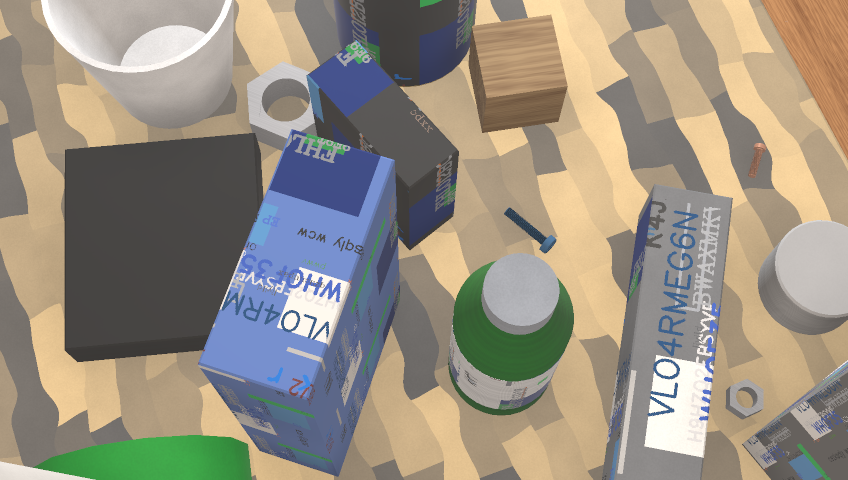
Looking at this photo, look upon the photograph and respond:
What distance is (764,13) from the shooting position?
651 mm

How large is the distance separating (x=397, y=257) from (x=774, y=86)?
9.56 inches

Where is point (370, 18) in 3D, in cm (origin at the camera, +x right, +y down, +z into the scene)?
(-2.6, -10.6, 57.0)

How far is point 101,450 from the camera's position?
0.418 meters

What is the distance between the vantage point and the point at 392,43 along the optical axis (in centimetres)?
58.6

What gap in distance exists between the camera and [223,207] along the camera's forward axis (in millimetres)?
584

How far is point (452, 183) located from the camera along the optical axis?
563 mm

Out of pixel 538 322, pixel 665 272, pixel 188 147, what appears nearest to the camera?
pixel 538 322

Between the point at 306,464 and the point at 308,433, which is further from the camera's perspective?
the point at 306,464

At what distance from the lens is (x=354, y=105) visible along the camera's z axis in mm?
539

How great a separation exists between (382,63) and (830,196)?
24.1cm

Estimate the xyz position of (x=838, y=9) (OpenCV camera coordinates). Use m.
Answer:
(0.569, -0.316, 1.635)

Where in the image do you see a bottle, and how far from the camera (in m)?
(508, 334), 0.479 m

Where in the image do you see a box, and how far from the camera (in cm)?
(154,241), 57.8 cm

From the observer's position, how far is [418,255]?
60.2cm

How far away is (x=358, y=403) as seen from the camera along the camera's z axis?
55.3cm

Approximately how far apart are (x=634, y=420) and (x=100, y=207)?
0.275 meters

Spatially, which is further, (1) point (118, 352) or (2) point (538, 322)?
(1) point (118, 352)

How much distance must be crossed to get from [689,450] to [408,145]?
0.603 feet
